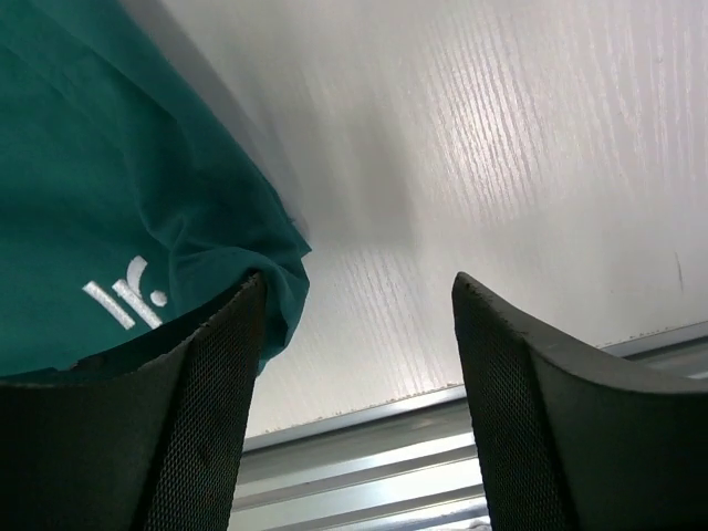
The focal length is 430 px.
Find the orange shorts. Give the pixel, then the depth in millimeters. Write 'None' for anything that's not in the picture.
None
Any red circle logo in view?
No.
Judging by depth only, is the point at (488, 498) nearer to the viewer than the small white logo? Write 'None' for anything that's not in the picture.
Yes.
